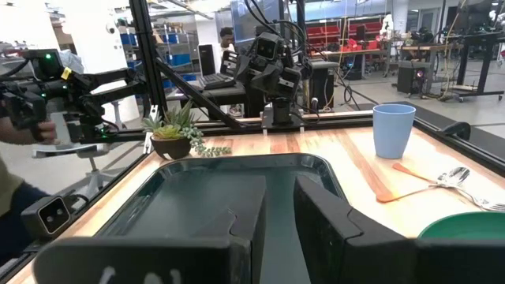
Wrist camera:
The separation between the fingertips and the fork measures 431 mm.
